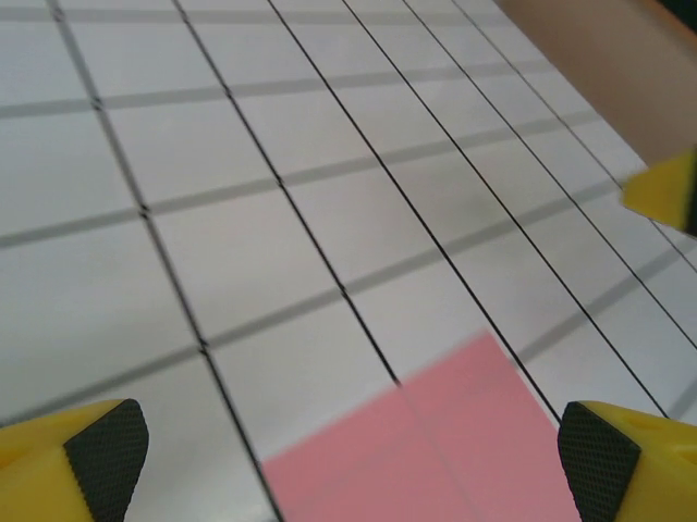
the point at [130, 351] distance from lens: 0.232 m
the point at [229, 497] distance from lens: 0.213 m
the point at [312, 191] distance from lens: 0.335 m
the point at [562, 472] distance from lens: 0.284 m
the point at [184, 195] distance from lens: 0.294 m
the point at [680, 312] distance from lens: 0.418 m
